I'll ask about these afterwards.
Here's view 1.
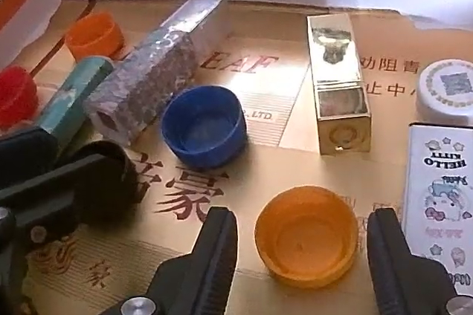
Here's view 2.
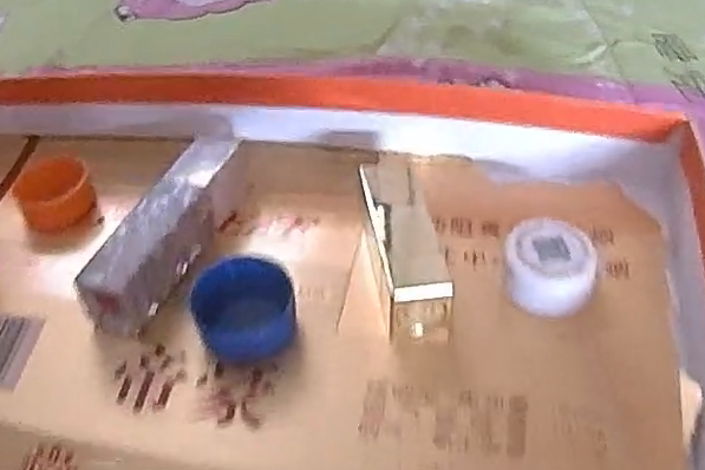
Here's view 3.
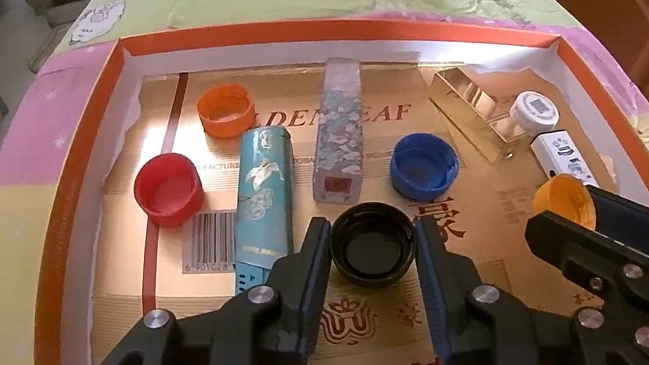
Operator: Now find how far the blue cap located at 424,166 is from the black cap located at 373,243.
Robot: 0.049m
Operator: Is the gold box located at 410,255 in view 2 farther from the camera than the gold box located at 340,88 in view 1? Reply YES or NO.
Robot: YES
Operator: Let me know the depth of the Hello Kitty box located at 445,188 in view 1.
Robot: 0.134m
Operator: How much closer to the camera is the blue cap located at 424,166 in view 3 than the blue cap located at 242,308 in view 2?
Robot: 0.056m
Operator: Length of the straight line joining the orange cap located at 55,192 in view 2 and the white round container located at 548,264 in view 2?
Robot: 0.180m
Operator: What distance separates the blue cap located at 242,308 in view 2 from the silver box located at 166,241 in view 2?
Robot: 0.032m
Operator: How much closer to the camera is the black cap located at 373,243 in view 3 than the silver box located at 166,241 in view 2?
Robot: 0.095m
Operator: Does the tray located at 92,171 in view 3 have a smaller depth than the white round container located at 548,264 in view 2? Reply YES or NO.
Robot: YES
